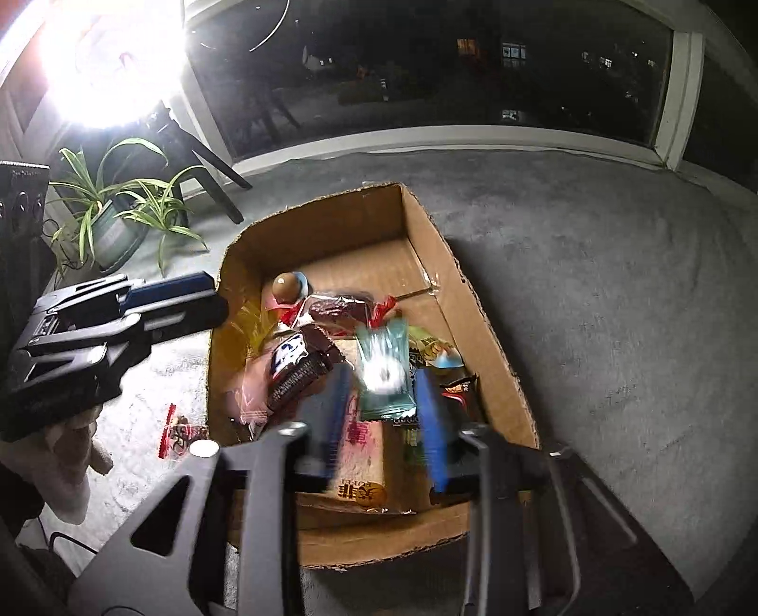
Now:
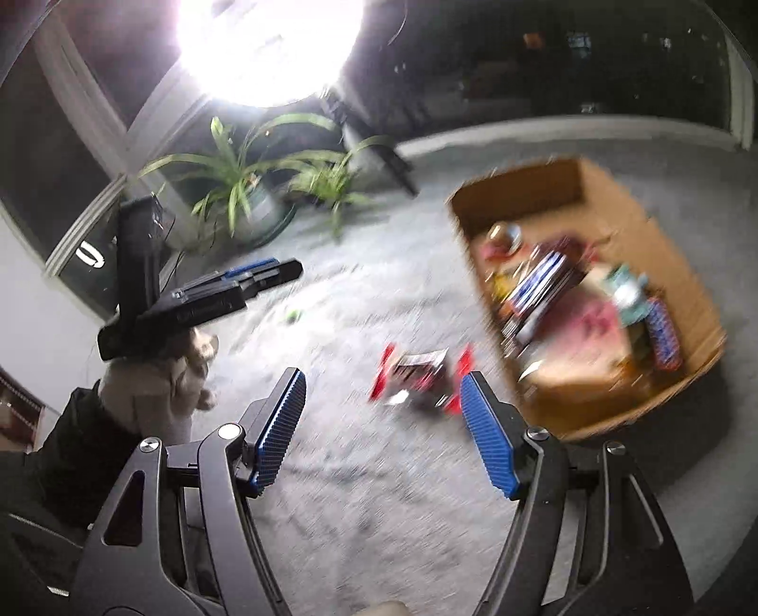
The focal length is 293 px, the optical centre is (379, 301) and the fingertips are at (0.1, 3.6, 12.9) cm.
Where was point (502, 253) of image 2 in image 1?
[287, 306]
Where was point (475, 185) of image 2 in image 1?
[266, 221]
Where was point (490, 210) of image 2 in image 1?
[292, 248]
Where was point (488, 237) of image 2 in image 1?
[273, 286]
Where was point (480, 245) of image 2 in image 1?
[267, 294]
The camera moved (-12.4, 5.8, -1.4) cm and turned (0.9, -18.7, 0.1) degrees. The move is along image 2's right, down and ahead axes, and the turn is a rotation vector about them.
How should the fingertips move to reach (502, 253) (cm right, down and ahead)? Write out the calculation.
Match in image 1: (287, 306)
Lens distortion: too large to triangulate
Depth ≈ 28.0 cm
Right of the camera ≈ 12.7 cm
Down from the camera ≈ -4.9 cm
From the fingertips = (right, down, depth) − fingertips = (12.7, -4.9, 28.0) − (0.1, 3.6, 12.9) = (12.6, -8.5, 15.1) cm
Between the fingers? no
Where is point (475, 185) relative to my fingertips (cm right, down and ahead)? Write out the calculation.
Match in image 1: (266, 221)
Lens distortion: too large to triangulate
Depth ≈ 28.2 cm
Right of the camera ≈ 10.2 cm
Down from the camera ≈ -12.4 cm
From the fingertips = (right, down, depth) − fingertips = (10.2, -12.4, 28.2) − (0.1, 3.6, 12.9) = (10.1, -16.0, 15.3) cm
Between the fingers? no
